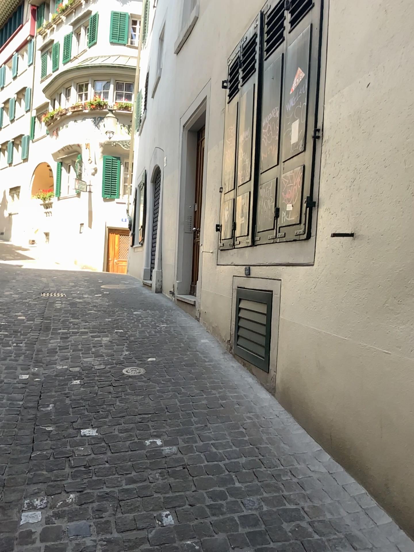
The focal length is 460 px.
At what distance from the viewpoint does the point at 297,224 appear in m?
3.14

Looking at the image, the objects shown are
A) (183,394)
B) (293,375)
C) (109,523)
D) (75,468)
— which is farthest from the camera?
(183,394)

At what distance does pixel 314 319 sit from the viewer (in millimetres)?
2840

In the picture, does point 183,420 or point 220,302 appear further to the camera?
point 220,302

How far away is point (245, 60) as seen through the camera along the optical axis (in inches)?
184

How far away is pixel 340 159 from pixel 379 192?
45cm

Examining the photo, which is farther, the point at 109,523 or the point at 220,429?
the point at 220,429

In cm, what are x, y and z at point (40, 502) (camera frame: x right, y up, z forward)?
(-76, -104, 211)

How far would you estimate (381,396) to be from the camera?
217cm

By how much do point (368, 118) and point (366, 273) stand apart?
0.78m

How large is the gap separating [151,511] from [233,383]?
1.65 metres

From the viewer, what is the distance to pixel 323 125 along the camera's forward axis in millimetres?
2873

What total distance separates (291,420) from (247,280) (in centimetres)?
140

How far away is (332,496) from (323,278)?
46.1 inches

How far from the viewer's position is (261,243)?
12.6 ft

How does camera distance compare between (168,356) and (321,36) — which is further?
(168,356)

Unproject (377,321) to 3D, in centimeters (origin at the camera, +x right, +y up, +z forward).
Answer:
(82, -23, 222)

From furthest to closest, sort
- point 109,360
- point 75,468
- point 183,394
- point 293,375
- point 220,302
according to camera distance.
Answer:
point 220,302 > point 109,360 > point 183,394 > point 293,375 > point 75,468

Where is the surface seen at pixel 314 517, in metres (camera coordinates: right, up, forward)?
(0.48, -1.10, 2.09)

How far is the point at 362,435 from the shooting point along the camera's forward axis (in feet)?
7.59

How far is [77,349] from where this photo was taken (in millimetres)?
4359

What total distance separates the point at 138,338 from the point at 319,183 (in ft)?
8.85

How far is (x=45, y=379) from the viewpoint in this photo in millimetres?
3570
